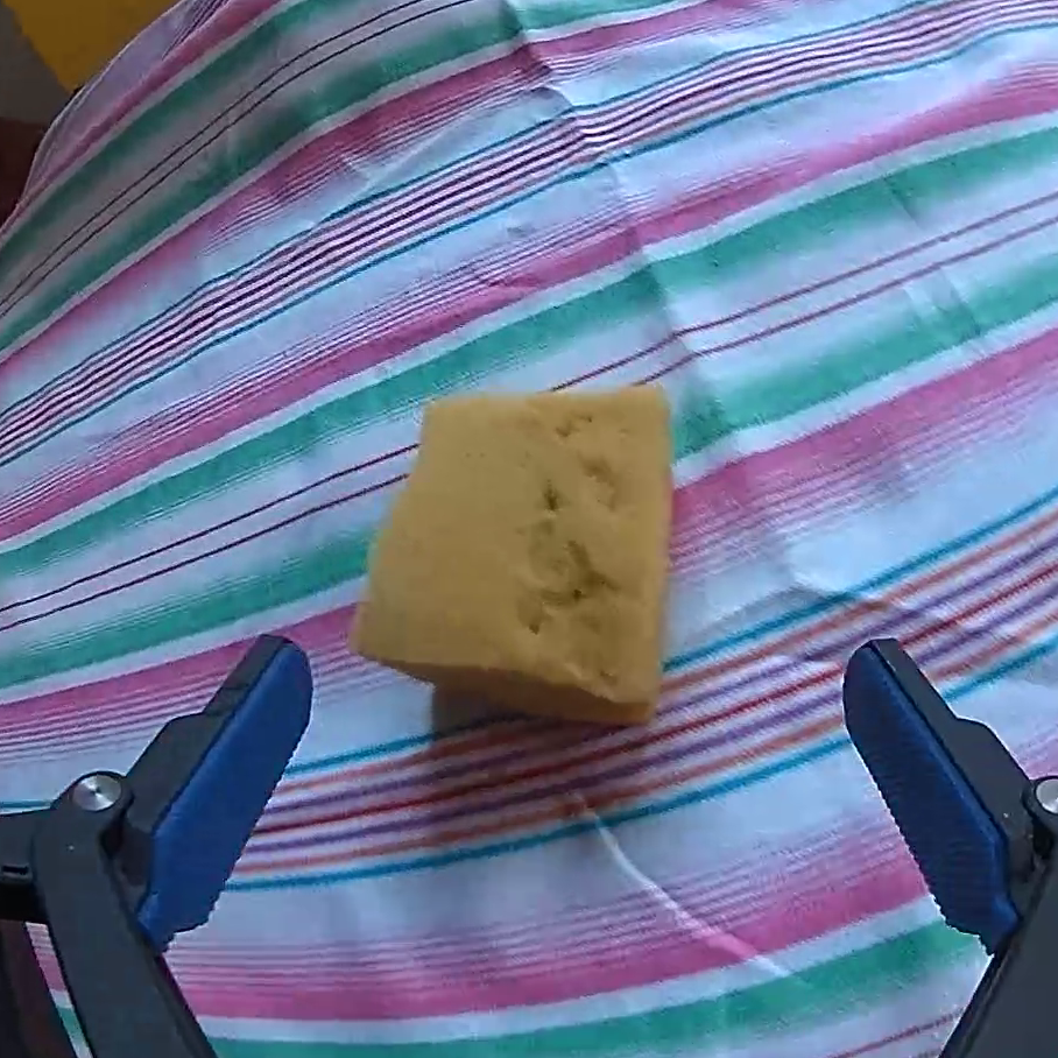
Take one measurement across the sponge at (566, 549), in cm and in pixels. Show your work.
Real span: about 6.0 cm
Edge pixels: (376, 535), (669, 557)
Span in the image = sqrt((669 - 376)^2 + (557 - 535)^2) = 294 px
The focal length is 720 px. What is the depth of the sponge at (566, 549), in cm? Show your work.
Distance = focal length * real span / span in the image = 720 * 6.0 / 294 = 14.7 cm
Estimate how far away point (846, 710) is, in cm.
10.7
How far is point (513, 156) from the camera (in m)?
0.230
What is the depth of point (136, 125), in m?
0.260
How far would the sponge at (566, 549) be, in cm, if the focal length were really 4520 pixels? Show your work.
Distance = focal length * real span / span in the image = 4520 * 6.0 / 294 = 92.2 cm
